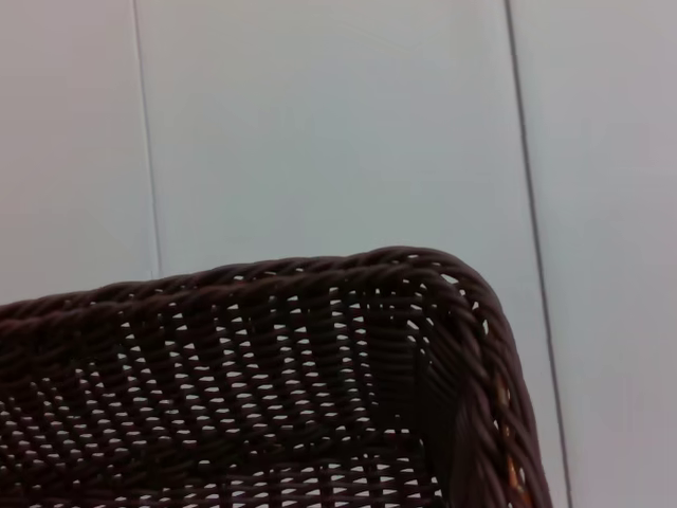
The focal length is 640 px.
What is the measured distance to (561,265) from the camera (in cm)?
44.4

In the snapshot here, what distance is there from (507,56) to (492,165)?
0.08 meters

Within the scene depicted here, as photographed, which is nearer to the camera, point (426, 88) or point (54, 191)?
point (426, 88)

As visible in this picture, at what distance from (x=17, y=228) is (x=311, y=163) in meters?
0.41

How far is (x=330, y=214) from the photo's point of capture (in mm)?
541

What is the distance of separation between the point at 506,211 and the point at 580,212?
0.05 m

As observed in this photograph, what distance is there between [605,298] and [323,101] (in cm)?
27.7

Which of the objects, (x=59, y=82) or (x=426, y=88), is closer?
(x=426, y=88)

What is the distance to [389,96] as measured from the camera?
514 mm

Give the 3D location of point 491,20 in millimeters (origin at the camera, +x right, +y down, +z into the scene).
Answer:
(106, -171, 469)

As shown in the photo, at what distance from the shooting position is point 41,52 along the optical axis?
71.8 cm

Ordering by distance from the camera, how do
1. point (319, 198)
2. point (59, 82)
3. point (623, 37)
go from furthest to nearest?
point (59, 82)
point (319, 198)
point (623, 37)

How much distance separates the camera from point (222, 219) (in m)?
0.60

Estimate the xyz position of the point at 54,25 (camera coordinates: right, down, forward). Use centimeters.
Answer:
(-31.8, -25.1, 70.7)

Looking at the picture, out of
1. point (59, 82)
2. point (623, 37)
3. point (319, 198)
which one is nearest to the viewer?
point (623, 37)

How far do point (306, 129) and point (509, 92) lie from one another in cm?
17.9

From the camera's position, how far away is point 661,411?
41.6 cm

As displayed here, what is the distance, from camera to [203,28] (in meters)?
0.62

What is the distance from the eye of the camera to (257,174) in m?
0.58

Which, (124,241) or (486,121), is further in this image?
(124,241)

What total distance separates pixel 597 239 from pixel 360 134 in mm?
204

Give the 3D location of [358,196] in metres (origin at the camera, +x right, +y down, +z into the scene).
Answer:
(0.010, -0.049, 0.528)

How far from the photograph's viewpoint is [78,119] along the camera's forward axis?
694 millimetres
